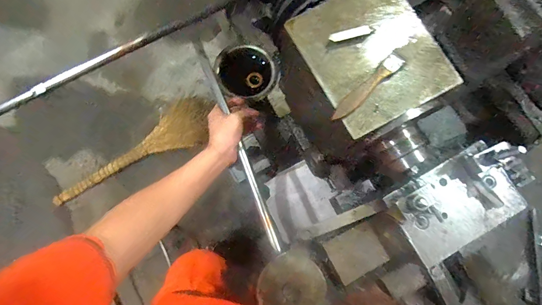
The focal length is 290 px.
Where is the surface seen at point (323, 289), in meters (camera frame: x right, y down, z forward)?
(0.077, 0.200, 0.423)

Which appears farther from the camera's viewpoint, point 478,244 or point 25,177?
point 25,177

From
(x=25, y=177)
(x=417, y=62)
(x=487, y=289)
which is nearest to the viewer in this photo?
(x=417, y=62)

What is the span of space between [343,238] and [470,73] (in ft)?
1.164

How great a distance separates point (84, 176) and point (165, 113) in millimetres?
445

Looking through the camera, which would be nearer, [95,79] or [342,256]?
[342,256]

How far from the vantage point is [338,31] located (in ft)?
1.172

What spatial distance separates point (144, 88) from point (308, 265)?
4.546 feet

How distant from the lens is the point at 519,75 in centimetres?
46.3

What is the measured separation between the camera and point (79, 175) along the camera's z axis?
1354 millimetres

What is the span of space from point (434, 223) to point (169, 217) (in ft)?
1.222

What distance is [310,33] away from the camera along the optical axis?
0.358m

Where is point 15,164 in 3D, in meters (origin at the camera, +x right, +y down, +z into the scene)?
(-0.927, 0.042, 1.070)

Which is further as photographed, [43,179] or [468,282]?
[43,179]

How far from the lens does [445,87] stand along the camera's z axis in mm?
348

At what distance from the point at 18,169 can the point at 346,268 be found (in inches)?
48.77

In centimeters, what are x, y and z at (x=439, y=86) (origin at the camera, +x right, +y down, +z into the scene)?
(20.2, -7.9, 34.8)

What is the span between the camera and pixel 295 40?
35.4 cm

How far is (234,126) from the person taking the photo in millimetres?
468

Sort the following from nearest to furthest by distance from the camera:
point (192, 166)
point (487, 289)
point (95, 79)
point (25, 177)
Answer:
point (192, 166) → point (487, 289) → point (25, 177) → point (95, 79)

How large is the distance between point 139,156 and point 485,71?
1315mm

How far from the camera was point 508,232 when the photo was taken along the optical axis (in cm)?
59.9

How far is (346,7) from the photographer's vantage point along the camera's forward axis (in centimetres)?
36.5
